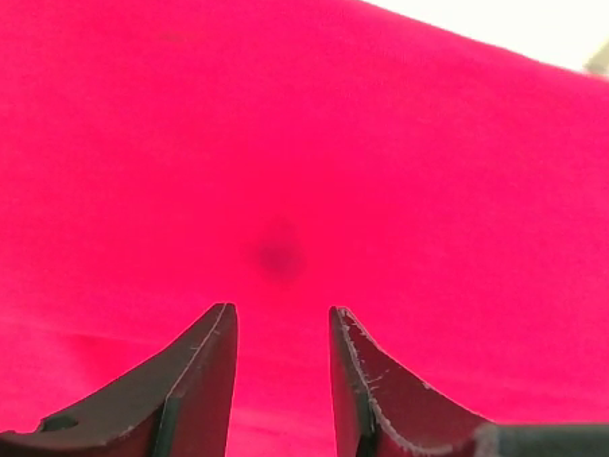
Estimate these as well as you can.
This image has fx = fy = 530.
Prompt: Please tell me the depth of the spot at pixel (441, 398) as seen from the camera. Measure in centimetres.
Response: 8.4 cm

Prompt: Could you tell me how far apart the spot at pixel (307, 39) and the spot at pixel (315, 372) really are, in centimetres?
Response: 11.4 cm

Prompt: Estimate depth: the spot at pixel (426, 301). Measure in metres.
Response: 0.181 m

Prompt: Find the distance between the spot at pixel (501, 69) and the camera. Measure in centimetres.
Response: 15.4 cm

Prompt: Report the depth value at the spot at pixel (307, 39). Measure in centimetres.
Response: 14.8 cm

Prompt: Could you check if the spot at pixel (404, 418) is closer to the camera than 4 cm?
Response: nope

